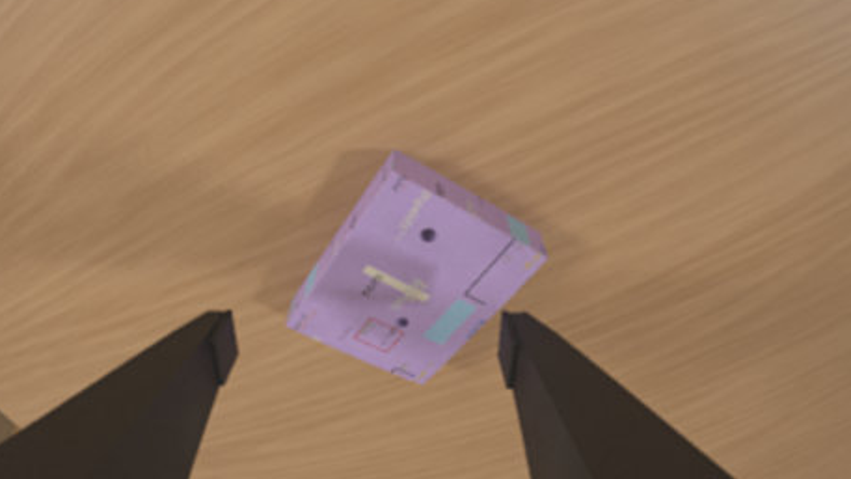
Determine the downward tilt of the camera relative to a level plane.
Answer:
55 degrees
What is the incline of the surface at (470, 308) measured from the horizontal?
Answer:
0 degrees
